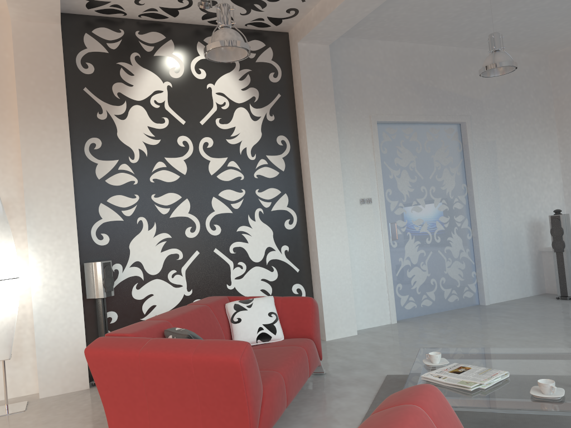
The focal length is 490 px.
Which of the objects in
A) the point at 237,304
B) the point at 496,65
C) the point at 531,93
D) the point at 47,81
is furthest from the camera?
the point at 531,93

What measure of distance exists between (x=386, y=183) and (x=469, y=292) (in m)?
1.91

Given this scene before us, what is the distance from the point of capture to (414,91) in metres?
6.36

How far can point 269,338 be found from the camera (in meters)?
3.79

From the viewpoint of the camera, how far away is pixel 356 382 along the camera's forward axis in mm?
3868

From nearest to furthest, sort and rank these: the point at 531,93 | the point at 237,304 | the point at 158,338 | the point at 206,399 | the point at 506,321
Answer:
the point at 206,399
the point at 158,338
the point at 237,304
the point at 506,321
the point at 531,93

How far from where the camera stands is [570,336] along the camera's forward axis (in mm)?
4641

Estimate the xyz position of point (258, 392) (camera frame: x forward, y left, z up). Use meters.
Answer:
(2.57, 0.14, -0.93)

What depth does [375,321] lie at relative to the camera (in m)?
5.88

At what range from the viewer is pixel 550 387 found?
2434 millimetres

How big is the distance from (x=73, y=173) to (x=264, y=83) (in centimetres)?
223

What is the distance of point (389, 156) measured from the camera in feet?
20.5

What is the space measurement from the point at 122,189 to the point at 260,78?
1948 mm

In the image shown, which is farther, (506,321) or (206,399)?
(506,321)

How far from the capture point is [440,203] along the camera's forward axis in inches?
257

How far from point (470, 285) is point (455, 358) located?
11.9ft

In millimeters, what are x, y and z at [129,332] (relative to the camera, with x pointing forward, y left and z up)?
(2840, 895, -684)

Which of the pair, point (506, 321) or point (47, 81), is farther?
point (506, 321)

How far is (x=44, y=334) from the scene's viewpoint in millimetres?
4281

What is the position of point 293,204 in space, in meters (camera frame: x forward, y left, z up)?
(5.55, -0.09, 0.11)

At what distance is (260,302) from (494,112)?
4792 mm

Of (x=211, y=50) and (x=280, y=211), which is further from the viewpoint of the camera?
(x=280, y=211)

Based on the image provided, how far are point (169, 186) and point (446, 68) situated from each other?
4.05 meters
